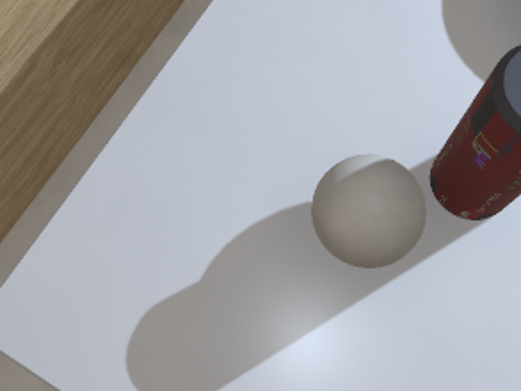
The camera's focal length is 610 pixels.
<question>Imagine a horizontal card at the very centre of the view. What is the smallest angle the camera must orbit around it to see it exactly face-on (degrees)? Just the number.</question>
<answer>18</answer>
